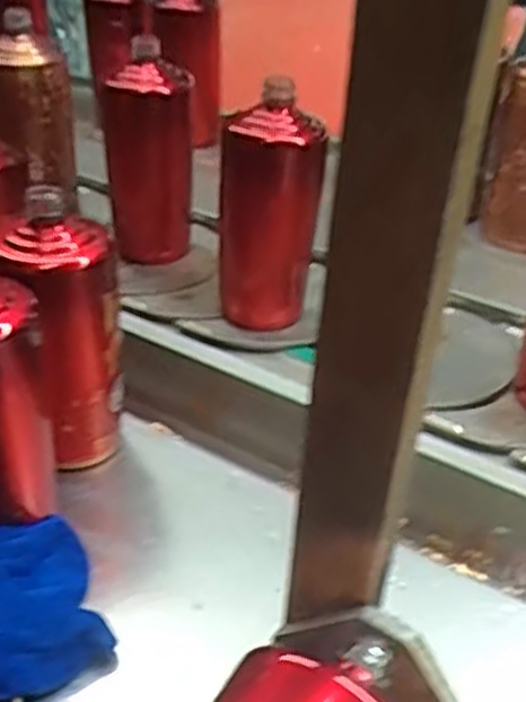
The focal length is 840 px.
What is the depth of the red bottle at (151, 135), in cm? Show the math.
Edge pixels: (147, 34), (144, 265)
Actual size ≈ 20.9 cm
Size in pixels = √((147 - 144)² + (265 - 34)²) = 231 px
Depth = focal length · actual size / size in pixels = 840 · 20.9 / 231 = 76.0 cm
